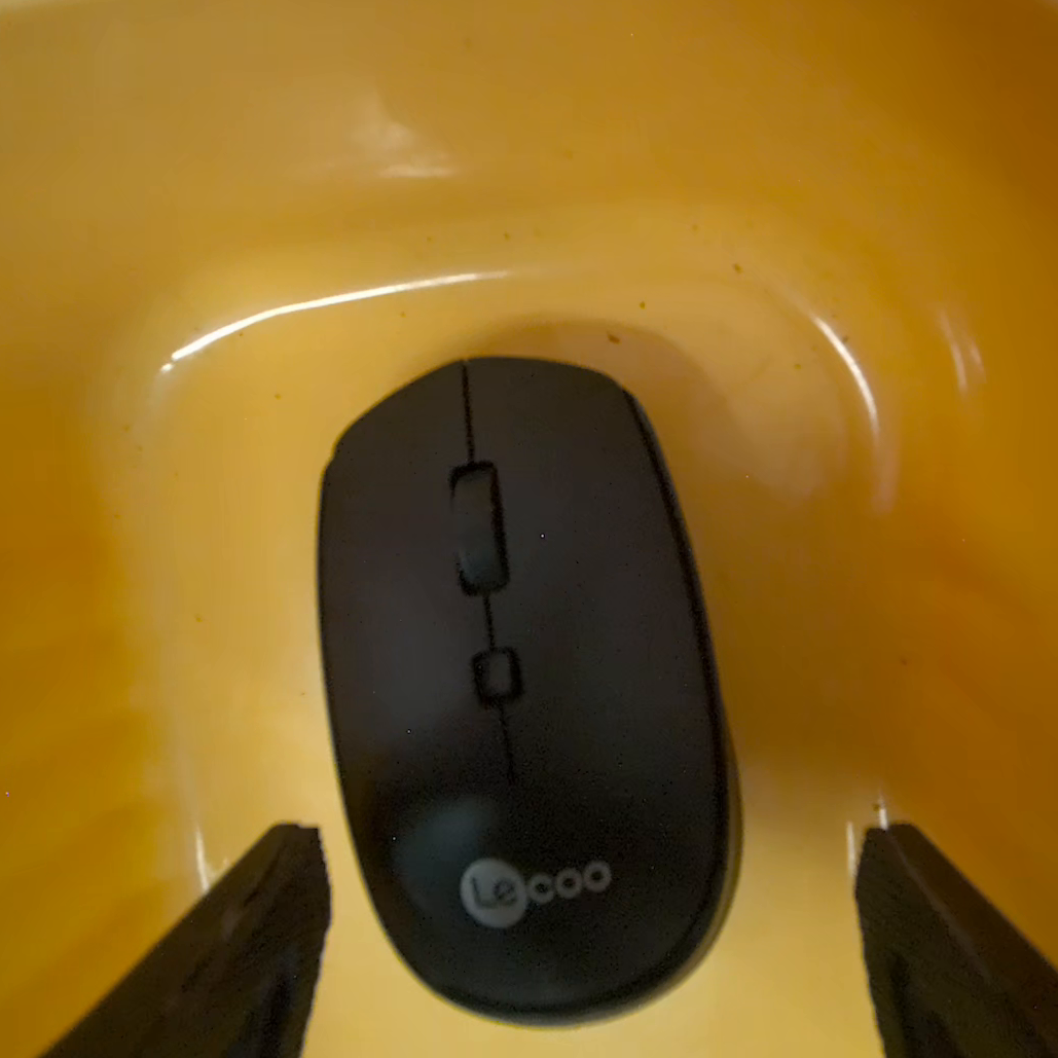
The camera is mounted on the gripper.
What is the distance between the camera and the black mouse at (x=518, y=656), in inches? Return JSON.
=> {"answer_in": 3.6}
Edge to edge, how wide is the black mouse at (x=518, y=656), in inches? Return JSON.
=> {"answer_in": 2.1}
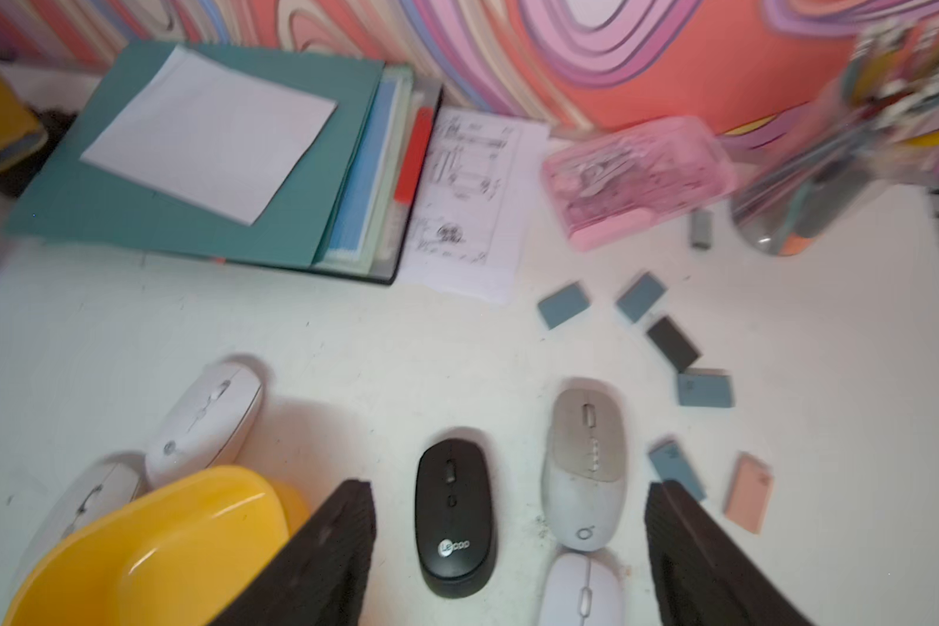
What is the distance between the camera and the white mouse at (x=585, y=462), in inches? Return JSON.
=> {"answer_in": 12.1}
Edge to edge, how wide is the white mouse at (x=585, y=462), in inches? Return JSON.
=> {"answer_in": 2.5}
